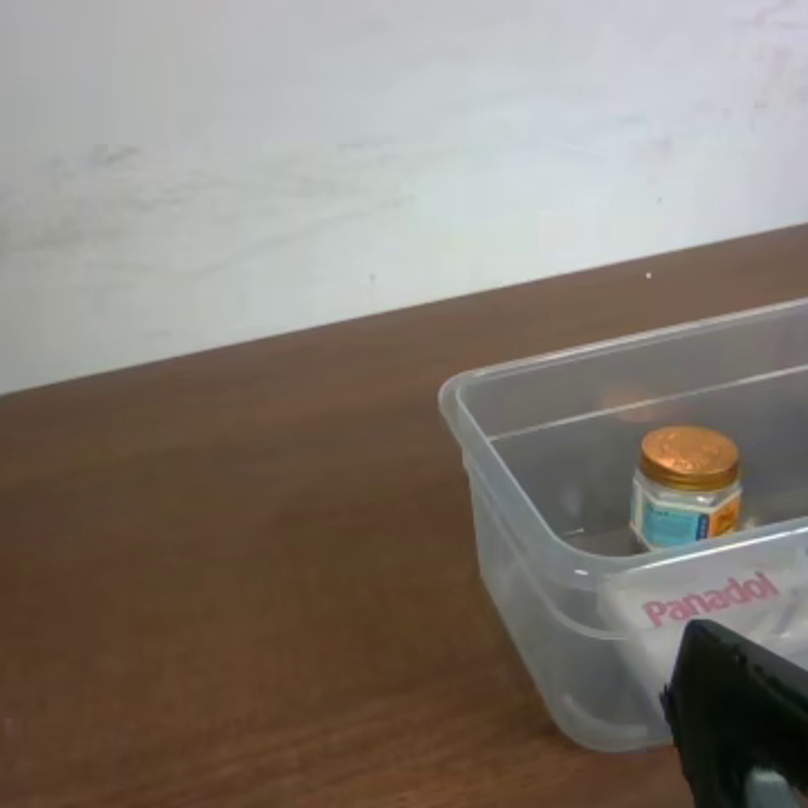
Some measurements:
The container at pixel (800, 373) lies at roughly thirteen inches from the camera.
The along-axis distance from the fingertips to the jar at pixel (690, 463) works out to eight inches.
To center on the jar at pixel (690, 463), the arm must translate right.
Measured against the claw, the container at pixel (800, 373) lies right.
